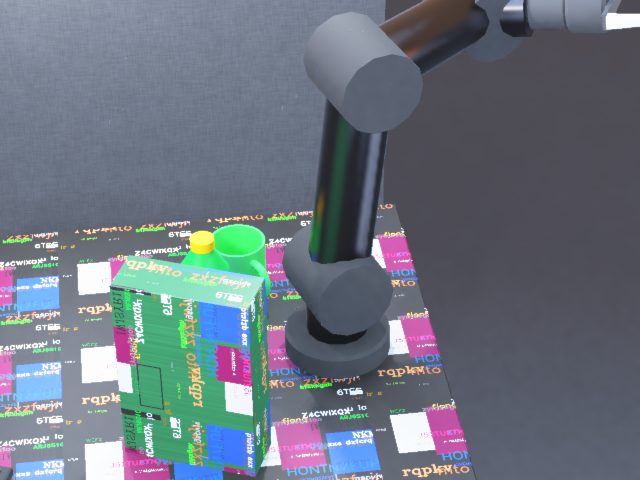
Operator: Which one is closer to the lens, the spot at (626,143) or the spot at (298,309), in this image?
Robot: the spot at (298,309)
Operator: Along the viewing direction, how far away is the spot at (240,377) (m)?
Robot: ~2.05 metres
Operator: how far away is the spot at (363,352) from the camera in this shot
Answer in m.
Robot: ~2.26 metres
Operator: Find out if the spot at (136,405) is farther than 4 metres from the camera
True or false?
Robot: false
Operator: I need to know: is the box at (192,364) over 1 metre from the camera? True or false?
Robot: true
Operator: Distance of the spot at (193,402) from the lens (m)?
Robot: ~2.09 metres
Operator: Guess how far the spot at (23,377) is from the lens. Answer in m.
Robot: ~2.28 metres
Operator: From the spot at (298,309), how far is the spot at (136,405) (m)?
Robot: ~0.30 metres
